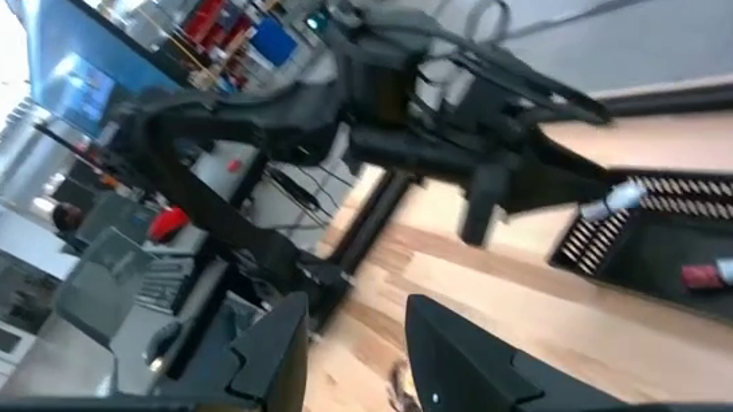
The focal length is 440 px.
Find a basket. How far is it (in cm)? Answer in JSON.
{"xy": [628, 250], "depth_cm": 40.7}
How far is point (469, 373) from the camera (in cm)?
7.1
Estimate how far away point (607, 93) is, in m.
0.522
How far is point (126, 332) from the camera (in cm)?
131.3
